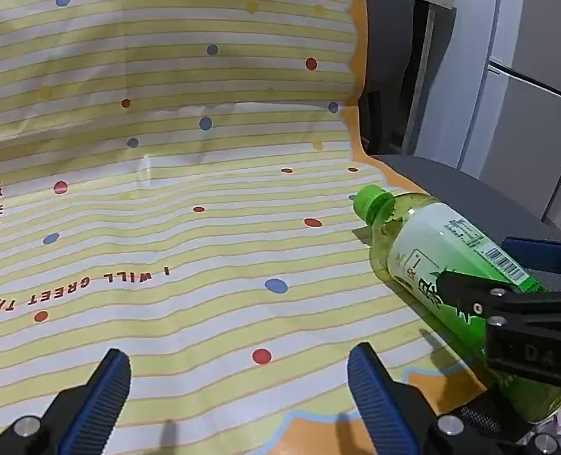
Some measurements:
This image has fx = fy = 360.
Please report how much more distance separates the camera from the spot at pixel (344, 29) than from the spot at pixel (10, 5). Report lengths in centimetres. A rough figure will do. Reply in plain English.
Just about 17 centimeters.

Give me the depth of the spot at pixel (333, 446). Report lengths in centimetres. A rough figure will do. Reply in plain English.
Approximately 15 centimeters.

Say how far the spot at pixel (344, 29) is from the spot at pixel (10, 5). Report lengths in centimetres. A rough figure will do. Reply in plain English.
They're about 38 centimeters apart.

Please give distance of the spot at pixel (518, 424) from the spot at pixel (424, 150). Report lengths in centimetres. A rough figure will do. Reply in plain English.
Straight line: 67 centimeters.

